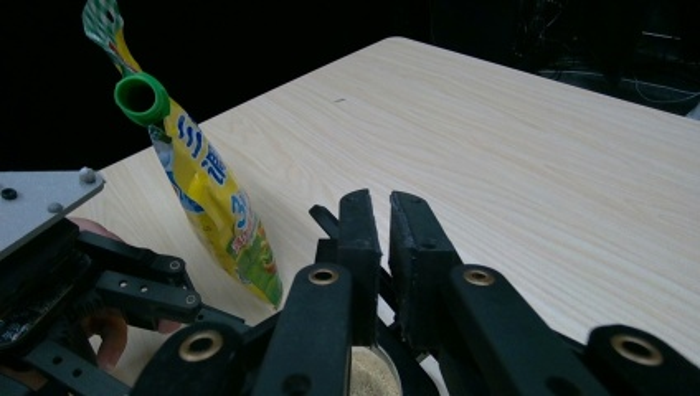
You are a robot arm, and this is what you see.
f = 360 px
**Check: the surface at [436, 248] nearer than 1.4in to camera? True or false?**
False.

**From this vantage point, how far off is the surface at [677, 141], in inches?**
14.3in.

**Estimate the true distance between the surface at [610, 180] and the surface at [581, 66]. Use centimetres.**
163.0cm.

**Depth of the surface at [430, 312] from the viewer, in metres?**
0.079m.

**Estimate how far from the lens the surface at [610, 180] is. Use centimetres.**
33.3cm.

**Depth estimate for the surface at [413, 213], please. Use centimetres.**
9.4cm.

